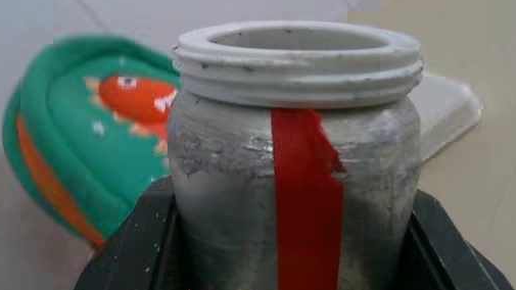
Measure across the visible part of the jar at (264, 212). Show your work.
Physical size ≈ 4.0 cm
Edge pixels: (180, 212), (411, 212)
Size in the image = 411 - 180 = 231 px
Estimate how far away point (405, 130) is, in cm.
6.3
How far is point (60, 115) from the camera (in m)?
0.301
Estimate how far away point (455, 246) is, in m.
0.065
